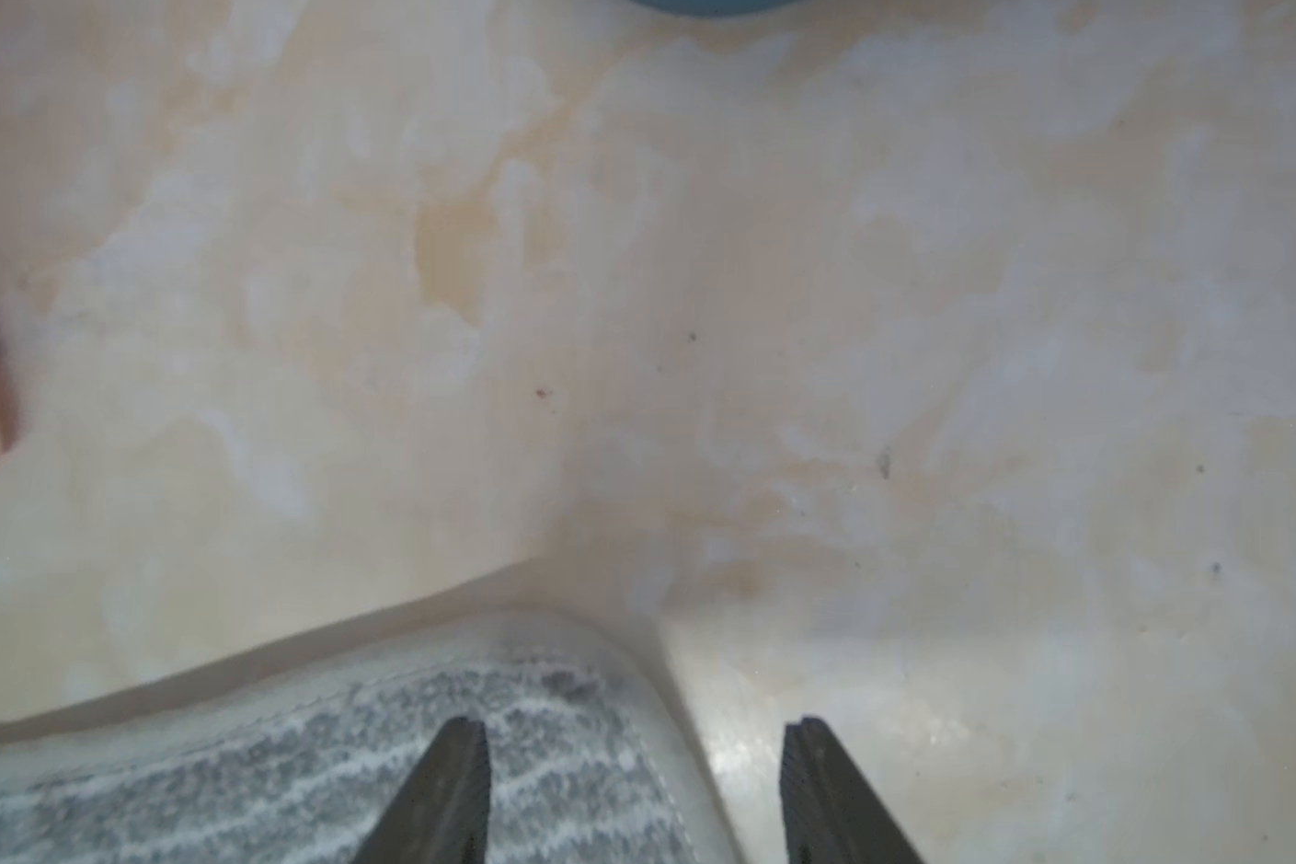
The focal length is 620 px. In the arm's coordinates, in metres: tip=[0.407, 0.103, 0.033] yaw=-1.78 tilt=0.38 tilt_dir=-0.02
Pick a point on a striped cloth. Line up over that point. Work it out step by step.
Striped cloth: pixel (240, 804)
Spot straight below the gripper: (667, 649)
Gap right in the picture ≈ -0.084 m
Gap up in the picture ≈ -0.034 m
Picture right, in the arm's axes = (cos(yaw), sin(yaw)) = (cos(-1.78), sin(-1.78)) = (-0.208, -0.978)
Picture up, in the arm's axes = (-sin(yaw), cos(yaw)) = (0.978, -0.208)
Move = gap right · picture right + gap up · picture up = -0.084 · (-0.208, -0.978) + (-0.034) · (0.978, -0.208) = (-0.016, 0.089) m
Target = tip + move = (0.407, 0.103) + (-0.016, 0.089) = (0.391, 0.192) m
Distance to move = √((-0.016)² + 0.089²) = 0.090 m
Lined up to begin with (within 0.02 m)? 0.090 ≥ 0.02, so no
